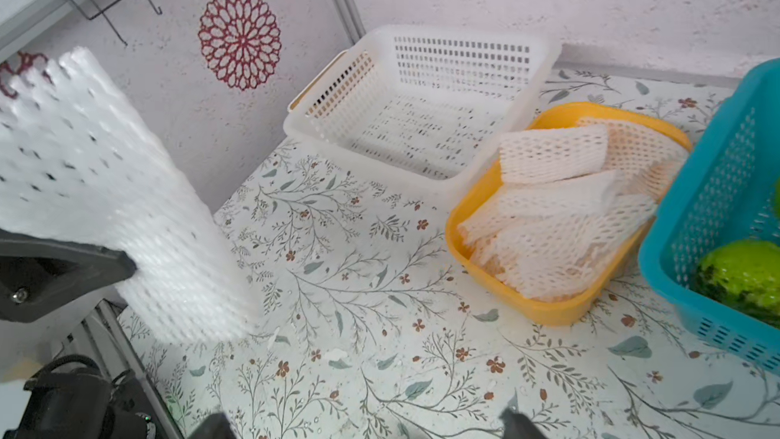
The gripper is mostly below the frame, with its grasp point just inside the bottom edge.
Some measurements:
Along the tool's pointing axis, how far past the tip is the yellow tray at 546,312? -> approx. 9.0 in
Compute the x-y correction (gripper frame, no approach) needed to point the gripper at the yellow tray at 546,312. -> right by 6.5 in and down by 6.0 in
